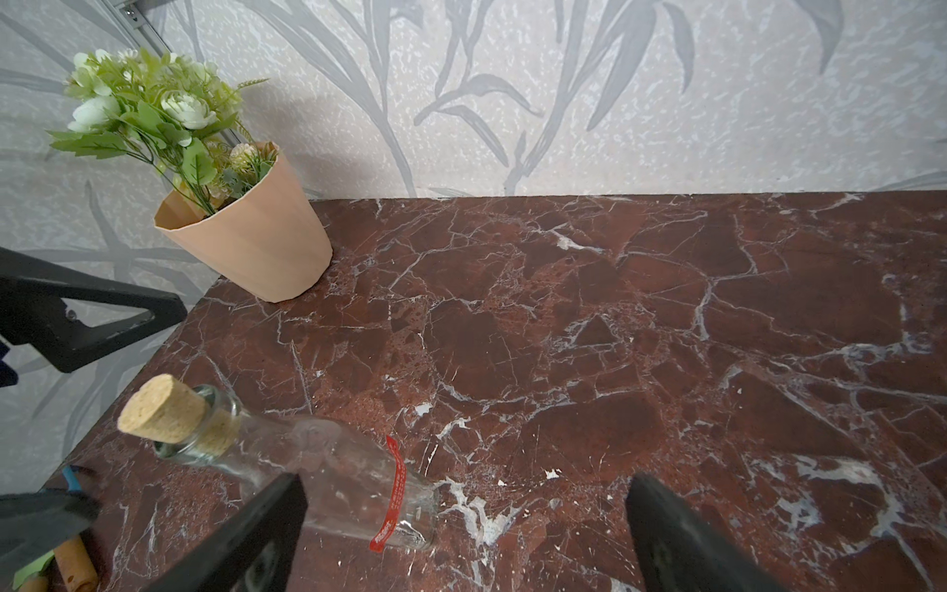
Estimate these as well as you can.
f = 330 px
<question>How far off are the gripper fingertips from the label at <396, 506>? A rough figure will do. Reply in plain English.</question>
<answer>It measures 159 millimeters.</answer>
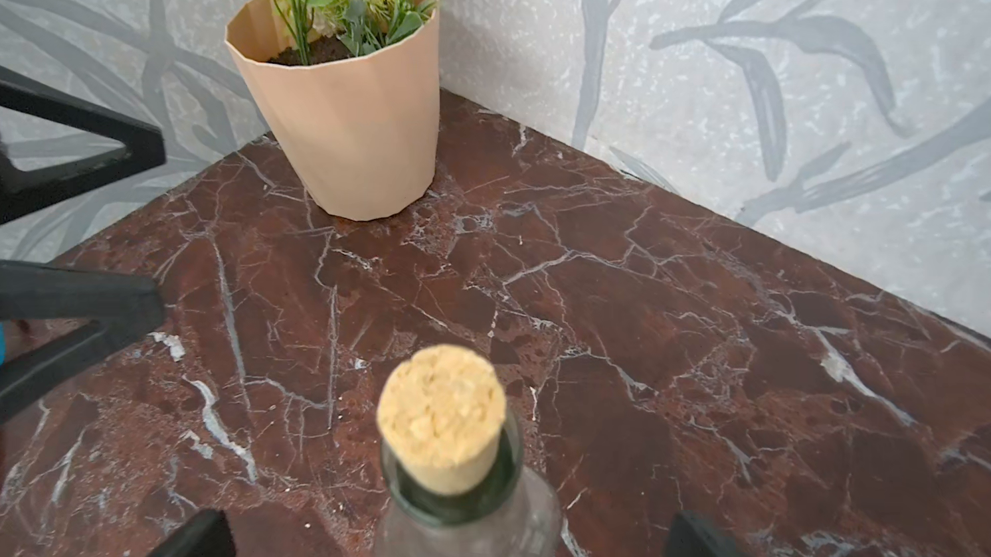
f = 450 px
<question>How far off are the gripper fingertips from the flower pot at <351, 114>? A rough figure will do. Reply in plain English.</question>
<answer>It measures 354 millimeters.</answer>
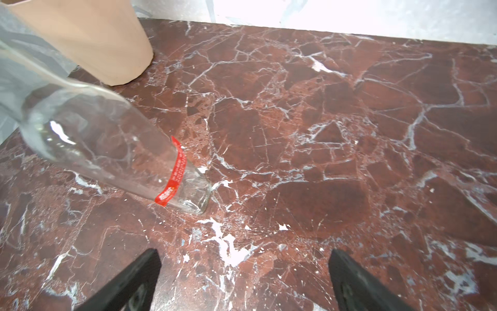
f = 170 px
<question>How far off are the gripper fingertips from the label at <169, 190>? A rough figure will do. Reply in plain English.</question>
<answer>It measures 117 millimeters.</answer>
